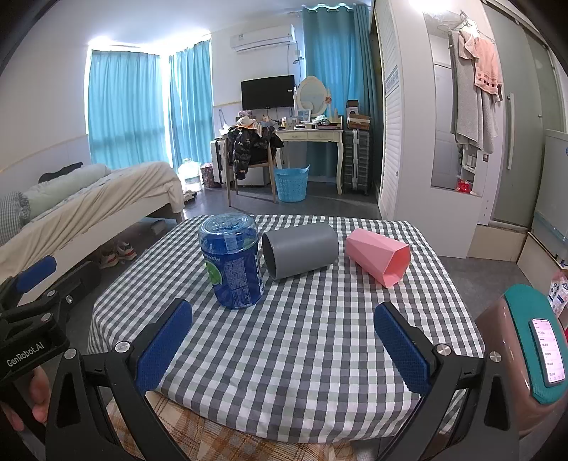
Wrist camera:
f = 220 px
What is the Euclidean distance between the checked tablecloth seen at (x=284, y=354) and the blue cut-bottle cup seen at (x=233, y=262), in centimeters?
approx 11.5 cm
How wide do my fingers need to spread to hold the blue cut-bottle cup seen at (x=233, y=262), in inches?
Roughly 2.5 in.
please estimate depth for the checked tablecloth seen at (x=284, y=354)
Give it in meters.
0.209 m or so.
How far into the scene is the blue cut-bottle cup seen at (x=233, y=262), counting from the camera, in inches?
Close to 9.3 in.
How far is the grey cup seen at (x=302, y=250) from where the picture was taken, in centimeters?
Estimated at 30.1 cm.
